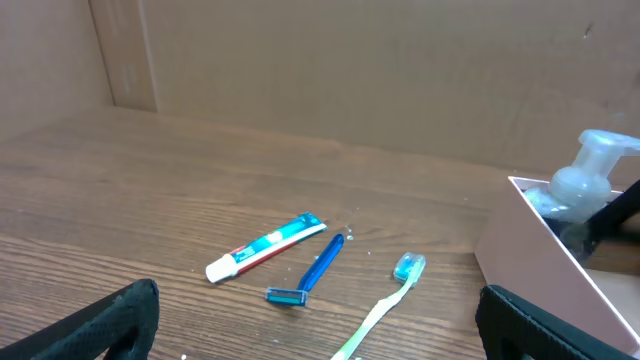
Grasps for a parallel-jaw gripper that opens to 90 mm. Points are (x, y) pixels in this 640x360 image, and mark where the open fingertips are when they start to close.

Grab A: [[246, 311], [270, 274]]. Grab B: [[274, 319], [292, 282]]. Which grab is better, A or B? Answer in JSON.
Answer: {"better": "B", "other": "misses"}

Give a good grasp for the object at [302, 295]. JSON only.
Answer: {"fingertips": [[280, 316], [290, 286]]}

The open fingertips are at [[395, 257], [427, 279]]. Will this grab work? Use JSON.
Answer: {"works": true}

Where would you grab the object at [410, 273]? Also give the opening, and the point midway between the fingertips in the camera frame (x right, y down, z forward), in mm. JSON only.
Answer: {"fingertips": [[386, 263], [428, 283]], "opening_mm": 46, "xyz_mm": [88, 94, 334]}

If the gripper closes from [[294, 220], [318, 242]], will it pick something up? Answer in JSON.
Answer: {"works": false, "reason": "off_balance"}

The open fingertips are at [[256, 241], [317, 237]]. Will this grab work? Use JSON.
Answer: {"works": false, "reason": "slips"}

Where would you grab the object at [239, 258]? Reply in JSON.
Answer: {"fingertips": [[253, 232], [290, 270]]}

